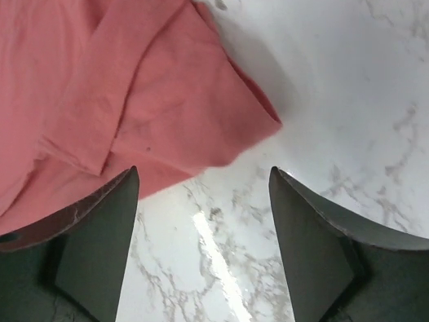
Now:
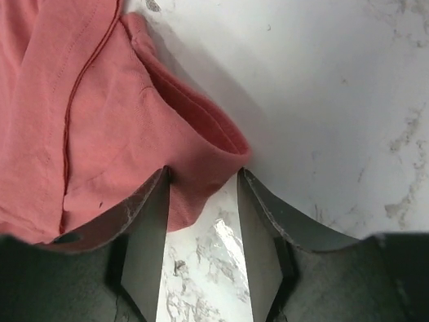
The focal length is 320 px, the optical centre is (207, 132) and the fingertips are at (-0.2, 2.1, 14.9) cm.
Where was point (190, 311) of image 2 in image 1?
[219, 248]
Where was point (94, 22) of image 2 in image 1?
out of view
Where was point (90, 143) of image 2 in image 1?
[150, 96]
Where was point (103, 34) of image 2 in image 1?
[175, 9]
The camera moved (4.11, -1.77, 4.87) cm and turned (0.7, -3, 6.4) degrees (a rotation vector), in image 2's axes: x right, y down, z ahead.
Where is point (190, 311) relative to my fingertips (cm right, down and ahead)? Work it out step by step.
Same point in image 1: (219, 248)
Lens distortion: small
Corrected for the turn = (219, 248) rotated by (-0.7, 3, -6.4) degrees = (249, 250)
Disparity in y = 250 − 311 = -61 px
Pixels from centre = 250 − 132 = 118 px
Depth = (focal length × move down − pixels from centre × move ahead) / disparity = (320 × (-1.77) − 118 × 4.87) / (-61) = (-566.4 − 574.66) / (-61) = -1141.06 / (-61) = 18.7 cm
Right of the camera = (x − centre x) × depth / focal length = (190 − 207) × 18.7 / 320 = -1.0 cm
Down from the camera = (y − centre y) × depth / focal length = (311 − 132) × 18.7 / 320 = 10.5 cm
From the fingertips = (right, down, depth) − fingertips = (-1.0, 10.5, 18.7) − (-0.2, 2.1, 14.9) = (-0.8, 8.4, 3.8) cm
Would closing now pinch that exact spot? no
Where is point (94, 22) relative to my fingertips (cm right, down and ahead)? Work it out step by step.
Same point in image 1: out of view, so can't triangulate
Depth ≈ 18.4 cm
Right of the camera = (x − centre x) × depth / focal length = (94 − 207) × 18.4 / 320 = -6.5 cm
Down from the camera = (y − centre y) × depth / focal length = (22 − 132) × 18.4 / 320 = -6.3 cm
From the fingertips = (right, down, depth) − fingertips = (-6.5, -6.3, 18.4) − (-0.2, 2.1, 14.9) = (-6.3, -8.4, 3.5) cm
Would closing now pinch that exact spot? no
